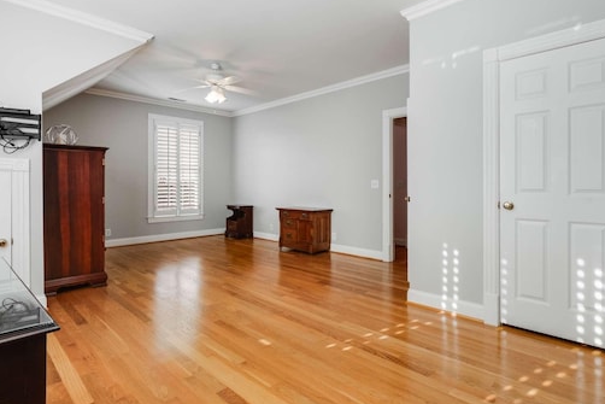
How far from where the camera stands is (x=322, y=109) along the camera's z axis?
6.08 meters

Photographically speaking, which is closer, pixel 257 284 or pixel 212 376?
pixel 212 376

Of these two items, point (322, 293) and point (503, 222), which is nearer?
point (503, 222)

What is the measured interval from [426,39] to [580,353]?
9.07 feet

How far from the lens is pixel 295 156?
21.6 ft

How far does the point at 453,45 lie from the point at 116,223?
611 centimetres

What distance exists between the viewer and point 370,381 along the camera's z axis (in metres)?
2.08

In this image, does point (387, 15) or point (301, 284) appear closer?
point (387, 15)

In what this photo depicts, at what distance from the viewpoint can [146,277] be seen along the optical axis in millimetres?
4438

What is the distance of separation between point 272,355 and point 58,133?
3387 millimetres

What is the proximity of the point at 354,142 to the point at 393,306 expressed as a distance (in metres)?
3.01

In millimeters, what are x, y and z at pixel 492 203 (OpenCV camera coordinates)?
(1549, 7, 2785)

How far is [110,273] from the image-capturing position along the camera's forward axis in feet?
15.5

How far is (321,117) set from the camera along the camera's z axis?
611 cm

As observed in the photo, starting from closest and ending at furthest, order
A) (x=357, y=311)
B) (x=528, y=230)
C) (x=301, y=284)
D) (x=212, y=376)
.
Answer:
1. (x=212, y=376)
2. (x=528, y=230)
3. (x=357, y=311)
4. (x=301, y=284)

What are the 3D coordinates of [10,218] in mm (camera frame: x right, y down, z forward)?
(-2516, 135, 3205)

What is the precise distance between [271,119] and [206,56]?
266 cm

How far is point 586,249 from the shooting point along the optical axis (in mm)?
2373

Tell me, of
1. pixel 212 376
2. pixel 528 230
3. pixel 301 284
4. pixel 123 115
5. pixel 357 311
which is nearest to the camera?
pixel 212 376

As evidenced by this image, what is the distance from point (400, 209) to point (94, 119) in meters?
5.74

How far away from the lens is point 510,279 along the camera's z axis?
2743 millimetres

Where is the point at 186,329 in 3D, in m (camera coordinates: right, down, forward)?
(-0.90, 0.99, 2.87)

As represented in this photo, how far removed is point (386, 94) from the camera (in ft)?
16.8
